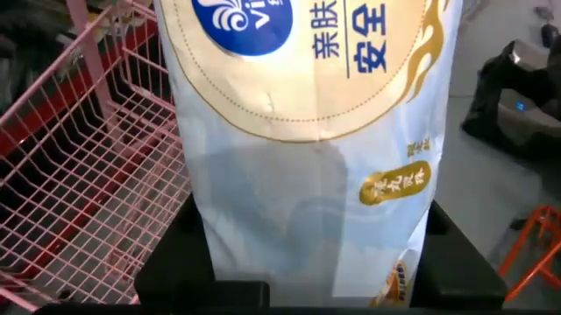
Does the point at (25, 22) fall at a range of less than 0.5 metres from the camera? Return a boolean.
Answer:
False
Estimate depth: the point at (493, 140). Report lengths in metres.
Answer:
Close to 1.45 metres.
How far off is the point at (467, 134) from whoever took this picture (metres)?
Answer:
Looks like 1.47 metres.
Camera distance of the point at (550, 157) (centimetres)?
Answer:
I'd say 144 centimetres.
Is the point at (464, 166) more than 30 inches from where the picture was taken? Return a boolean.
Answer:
True
